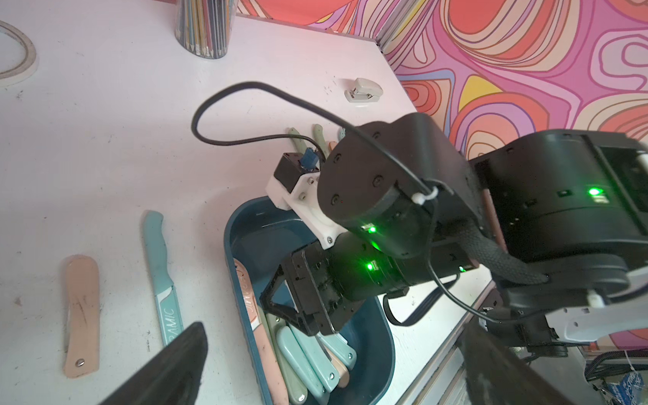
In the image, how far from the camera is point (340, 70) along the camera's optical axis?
2.051 feet

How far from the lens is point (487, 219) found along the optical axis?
13.8 cm

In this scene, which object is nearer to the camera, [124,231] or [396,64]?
[124,231]

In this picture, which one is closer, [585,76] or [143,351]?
[143,351]

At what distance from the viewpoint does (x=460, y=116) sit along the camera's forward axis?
2.332ft

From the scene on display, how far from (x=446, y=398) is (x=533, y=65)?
2.171 ft

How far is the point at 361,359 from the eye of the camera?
13.50 inches

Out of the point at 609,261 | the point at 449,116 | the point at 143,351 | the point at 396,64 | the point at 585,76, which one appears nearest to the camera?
the point at 609,261

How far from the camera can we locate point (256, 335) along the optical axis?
11.46 inches

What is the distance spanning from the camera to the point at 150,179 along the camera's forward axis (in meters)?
0.320

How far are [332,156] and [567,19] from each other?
2.272 feet

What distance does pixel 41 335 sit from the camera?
0.758 ft

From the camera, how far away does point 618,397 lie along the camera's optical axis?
22.56 inches

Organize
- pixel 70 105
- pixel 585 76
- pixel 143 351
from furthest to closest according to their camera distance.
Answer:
pixel 585 76
pixel 70 105
pixel 143 351

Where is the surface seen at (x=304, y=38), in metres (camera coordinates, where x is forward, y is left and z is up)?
(0.608, 0.046, 0.371)

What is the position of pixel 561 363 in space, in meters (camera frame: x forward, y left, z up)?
(0.567, -0.526, -0.332)

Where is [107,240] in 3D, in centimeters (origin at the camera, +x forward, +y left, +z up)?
(27.8, 22.6, -3.6)

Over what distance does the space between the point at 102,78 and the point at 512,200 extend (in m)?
0.468

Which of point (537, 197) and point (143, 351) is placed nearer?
point (537, 197)

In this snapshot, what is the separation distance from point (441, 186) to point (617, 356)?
2.749 ft

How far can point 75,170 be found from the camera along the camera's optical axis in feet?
0.940

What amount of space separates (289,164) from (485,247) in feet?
0.550

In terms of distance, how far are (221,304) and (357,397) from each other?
0.184 m
